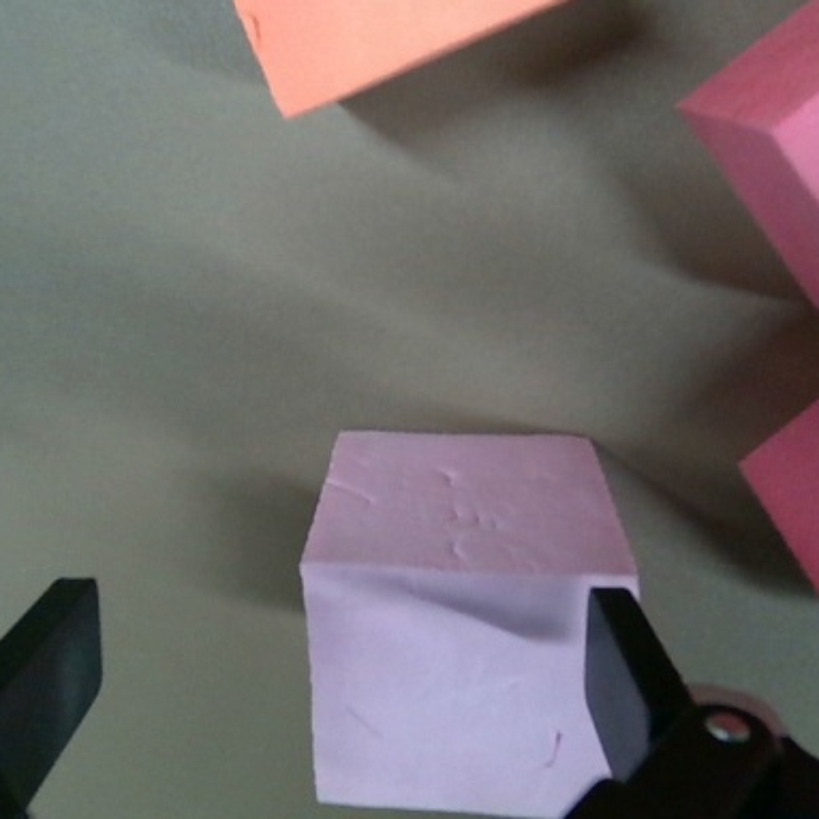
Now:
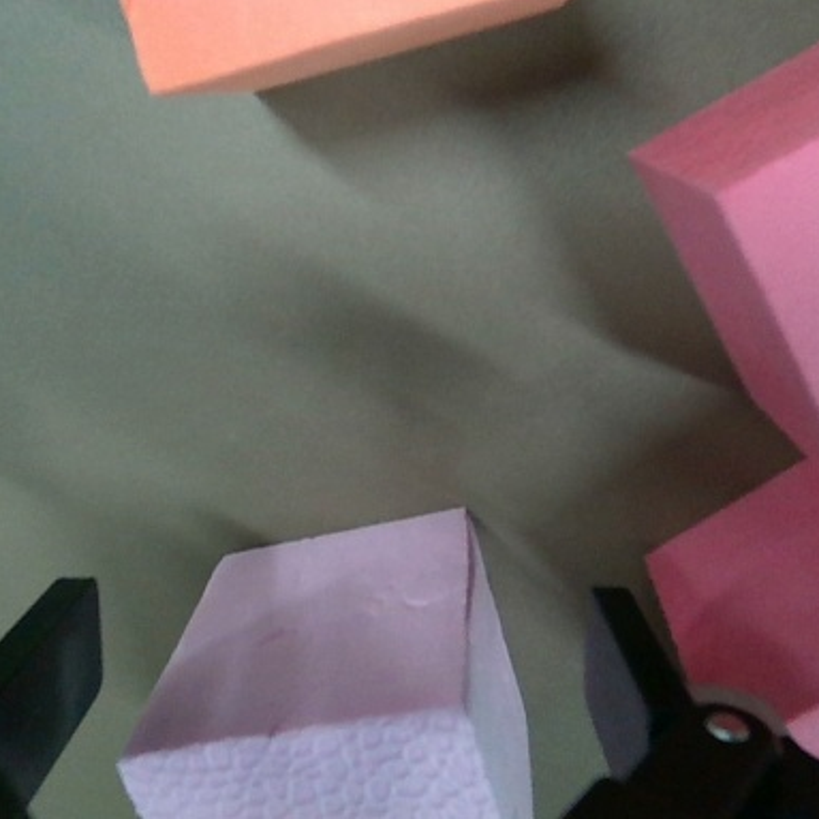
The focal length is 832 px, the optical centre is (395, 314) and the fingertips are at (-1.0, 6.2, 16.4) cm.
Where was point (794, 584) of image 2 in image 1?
out of view
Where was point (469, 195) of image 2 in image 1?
[538, 164]
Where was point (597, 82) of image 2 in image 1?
[640, 46]
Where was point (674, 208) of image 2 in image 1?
[727, 148]
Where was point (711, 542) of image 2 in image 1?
[798, 439]
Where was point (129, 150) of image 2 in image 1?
[234, 169]
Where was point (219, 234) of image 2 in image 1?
[321, 230]
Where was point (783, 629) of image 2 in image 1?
out of view
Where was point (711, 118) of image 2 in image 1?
[748, 63]
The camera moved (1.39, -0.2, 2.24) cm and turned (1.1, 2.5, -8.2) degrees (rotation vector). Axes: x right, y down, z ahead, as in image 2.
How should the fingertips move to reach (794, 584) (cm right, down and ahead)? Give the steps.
Same point in image 1: out of view, so can't triangulate
Depth by eye ≈ 15.2 cm
Right of the camera = (x - centre x) * depth / focal length = (794 - 395) * 15.2 / 832 = 7.3 cm
Down from the camera = (y - centre y) * depth / focal length = (584 - 314) * 15.2 / 832 = 4.9 cm
Offset = (right, down, depth) - fingertips = (7.3, 4.9, 15.2) - (-1.0, 6.2, 16.4) = (8.3, -1.3, -1.2) cm
If I closed now, would that point be between the fingertips? no
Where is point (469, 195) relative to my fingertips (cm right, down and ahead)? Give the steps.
Same point in image 1: (538, 164)
Lens distortion: small
With the camera's turn undone = (538, 164) rotated by (-1.1, -2.5, 8.2) degrees = (519, 200)
Parallax in x = 519 - 469 = 50 px
Pixels from centre = 519 - 395 = 124 px
Depth = (focal length * move right - pixels from centre * move ahead) / parallax = (832 * 1.39 - 124 * 2.24) / 50 = (1156.48 - 277.76) / 50 = 878.72 / 50 = 17.6 cm
Right of the camera = (x - centre x) * depth / focal length = (469 - 395) * 17.6 / 832 = 1.6 cm
Down from the camera = (y - centre y) * depth / focal length = (195 - 314) * 17.6 / 832 = -2.5 cm
Offset = (right, down, depth) - fingertips = (1.6, -2.5, 17.6) - (-1.0, 6.2, 16.4) = (2.6, -8.7, 1.2) cm
If I closed now, would that point be between the fingertips? no
